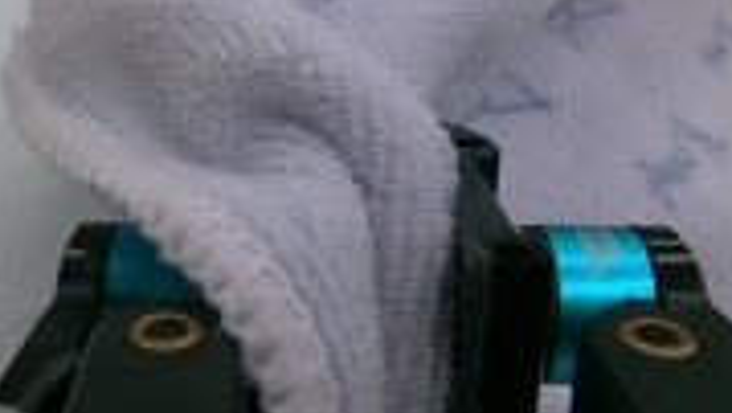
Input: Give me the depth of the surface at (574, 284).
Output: 8.5cm.
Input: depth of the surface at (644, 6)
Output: 17.2cm.
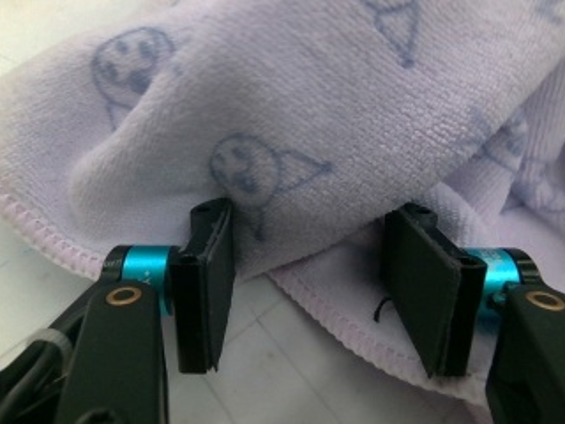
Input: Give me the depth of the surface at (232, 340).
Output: 10.1cm.
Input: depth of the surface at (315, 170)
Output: 7.6cm.
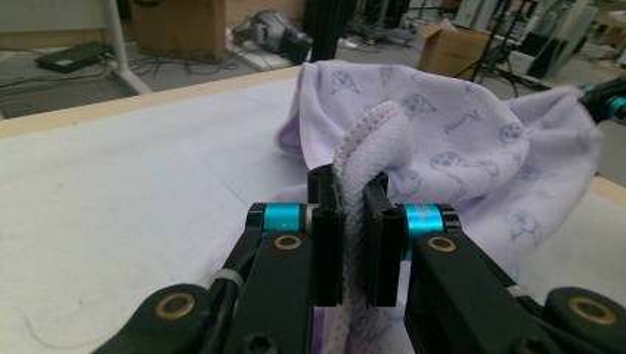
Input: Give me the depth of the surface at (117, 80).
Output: 178.4cm.
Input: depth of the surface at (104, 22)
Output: 161.6cm.
